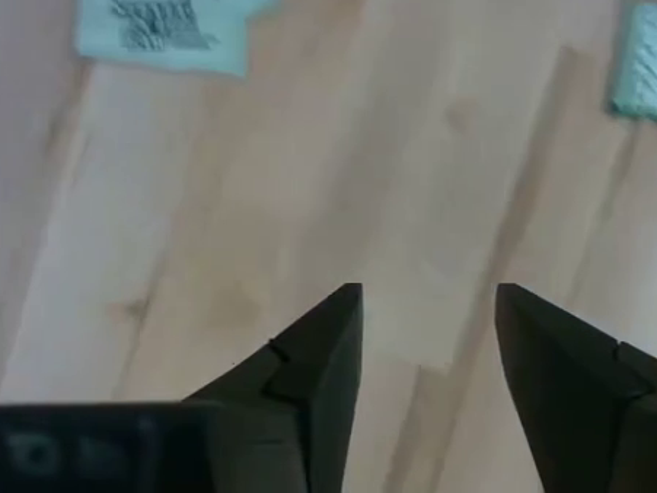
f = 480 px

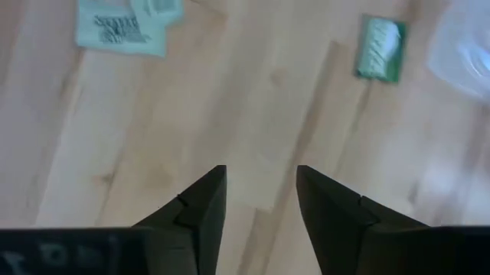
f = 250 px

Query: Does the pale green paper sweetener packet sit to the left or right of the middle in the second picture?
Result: left
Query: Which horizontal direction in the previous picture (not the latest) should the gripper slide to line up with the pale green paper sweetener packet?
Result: left
